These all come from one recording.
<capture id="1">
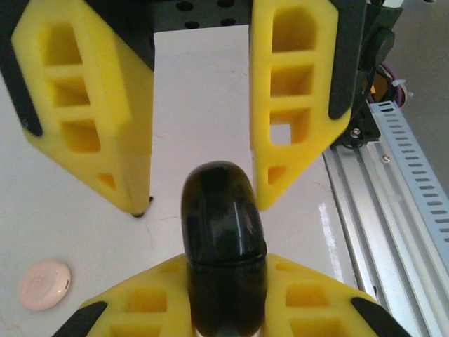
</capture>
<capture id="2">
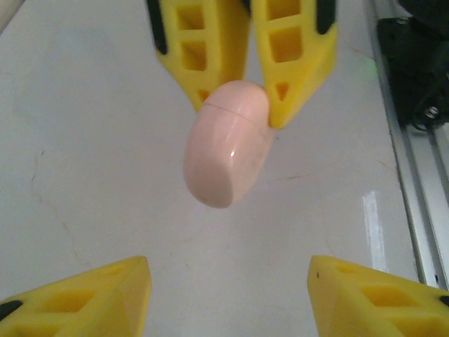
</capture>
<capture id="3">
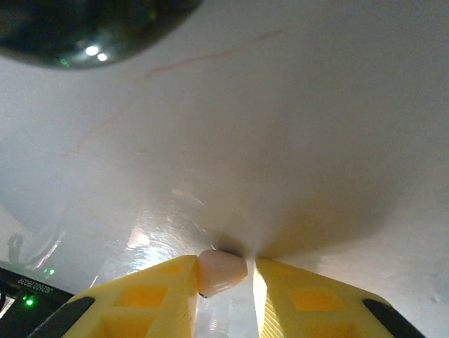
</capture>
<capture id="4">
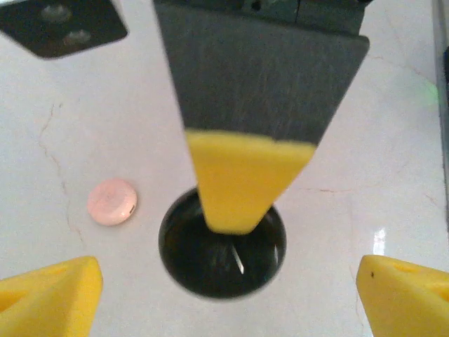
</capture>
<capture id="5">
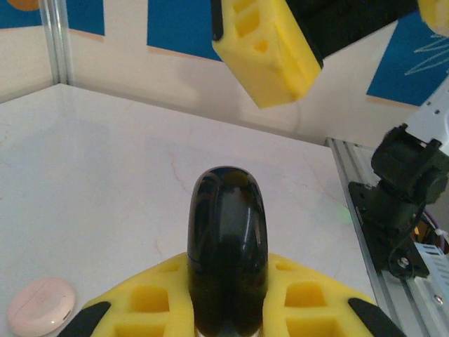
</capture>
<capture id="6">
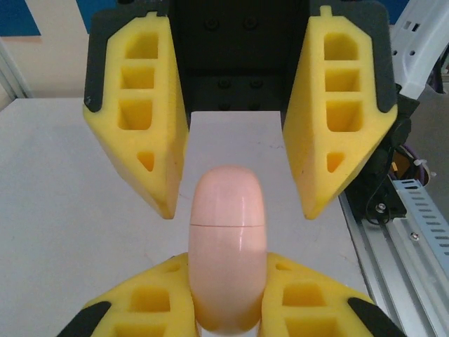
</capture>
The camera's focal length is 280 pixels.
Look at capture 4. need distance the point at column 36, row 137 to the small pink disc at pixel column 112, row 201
Approximately 0.163 metres

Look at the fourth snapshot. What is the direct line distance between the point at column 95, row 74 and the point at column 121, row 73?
Approximately 0.040 metres

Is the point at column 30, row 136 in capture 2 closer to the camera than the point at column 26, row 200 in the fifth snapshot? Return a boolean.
False

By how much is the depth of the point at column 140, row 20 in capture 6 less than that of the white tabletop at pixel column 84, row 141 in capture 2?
0.312 metres

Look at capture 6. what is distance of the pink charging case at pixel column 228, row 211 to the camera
Approximately 0.065 metres

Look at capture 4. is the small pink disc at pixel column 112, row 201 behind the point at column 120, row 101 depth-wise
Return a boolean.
False

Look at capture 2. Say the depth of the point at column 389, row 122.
Approximately 0.354 metres

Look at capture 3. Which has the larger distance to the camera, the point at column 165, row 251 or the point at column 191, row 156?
The point at column 165, row 251

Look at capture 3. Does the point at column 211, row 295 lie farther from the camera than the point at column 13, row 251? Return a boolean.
False

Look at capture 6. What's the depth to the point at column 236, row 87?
Approximately 0.136 metres

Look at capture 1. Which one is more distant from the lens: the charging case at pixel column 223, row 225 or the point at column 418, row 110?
The point at column 418, row 110

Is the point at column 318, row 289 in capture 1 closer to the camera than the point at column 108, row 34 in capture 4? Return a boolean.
True

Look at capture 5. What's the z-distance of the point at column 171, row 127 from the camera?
Approximately 0.604 metres

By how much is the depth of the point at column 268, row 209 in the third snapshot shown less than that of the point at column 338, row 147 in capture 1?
0.309 metres

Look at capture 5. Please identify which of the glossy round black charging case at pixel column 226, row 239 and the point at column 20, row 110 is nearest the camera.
The glossy round black charging case at pixel column 226, row 239

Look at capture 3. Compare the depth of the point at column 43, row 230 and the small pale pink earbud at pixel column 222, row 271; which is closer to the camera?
The small pale pink earbud at pixel column 222, row 271

